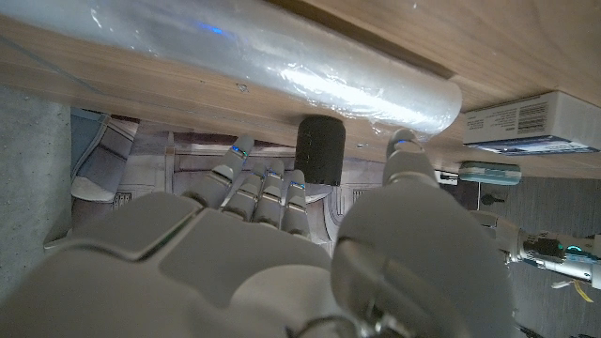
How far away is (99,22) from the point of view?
11.4cm

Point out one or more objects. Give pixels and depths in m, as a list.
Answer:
- cup (321, 151): 0.357 m
- plastic wrap (283, 56): 0.134 m
- package (531, 123): 0.202 m

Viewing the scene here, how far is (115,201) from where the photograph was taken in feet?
2.056

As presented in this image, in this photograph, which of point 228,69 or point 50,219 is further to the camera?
point 50,219

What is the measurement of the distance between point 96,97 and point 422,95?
61.5 centimetres

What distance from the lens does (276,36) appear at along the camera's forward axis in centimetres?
12.8

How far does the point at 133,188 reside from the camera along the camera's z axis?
0.638m

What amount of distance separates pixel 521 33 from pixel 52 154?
935mm

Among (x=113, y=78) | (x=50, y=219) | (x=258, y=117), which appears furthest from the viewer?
(x=50, y=219)

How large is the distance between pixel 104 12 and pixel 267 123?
37.4 centimetres

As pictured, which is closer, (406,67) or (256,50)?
(256,50)

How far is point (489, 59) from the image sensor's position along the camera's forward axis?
160 millimetres

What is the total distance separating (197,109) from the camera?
1.440 feet

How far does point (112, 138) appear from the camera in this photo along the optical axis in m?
0.627

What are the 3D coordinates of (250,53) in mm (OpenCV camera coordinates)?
(-29, -70, 131)

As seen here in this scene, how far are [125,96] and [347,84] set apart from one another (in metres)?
0.466

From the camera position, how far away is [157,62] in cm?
24.4

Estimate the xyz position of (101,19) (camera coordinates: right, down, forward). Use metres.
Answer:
(-0.105, -0.078, 0.113)
